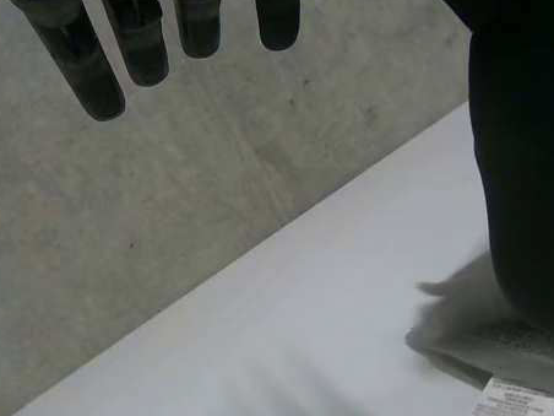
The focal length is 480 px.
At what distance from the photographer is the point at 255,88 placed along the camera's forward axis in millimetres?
707

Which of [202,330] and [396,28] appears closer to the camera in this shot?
[202,330]

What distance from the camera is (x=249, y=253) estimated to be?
2.343 ft

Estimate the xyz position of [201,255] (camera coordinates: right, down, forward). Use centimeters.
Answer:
(-10.8, 6.9, 69.6)

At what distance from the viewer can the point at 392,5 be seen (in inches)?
30.61

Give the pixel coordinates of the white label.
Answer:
(516, 408)

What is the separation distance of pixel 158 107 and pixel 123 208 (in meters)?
0.143

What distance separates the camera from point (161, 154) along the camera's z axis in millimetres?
666

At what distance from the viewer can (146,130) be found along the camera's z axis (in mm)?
657

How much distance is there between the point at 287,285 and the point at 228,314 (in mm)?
79

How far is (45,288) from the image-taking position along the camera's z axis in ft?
2.058

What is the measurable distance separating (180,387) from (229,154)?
341 millimetres

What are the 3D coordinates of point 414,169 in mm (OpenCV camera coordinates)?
(194, -53, 674)

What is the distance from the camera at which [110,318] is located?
65.7 cm

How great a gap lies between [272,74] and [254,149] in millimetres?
112

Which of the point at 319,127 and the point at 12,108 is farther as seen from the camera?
the point at 319,127

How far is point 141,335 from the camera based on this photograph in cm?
63.8
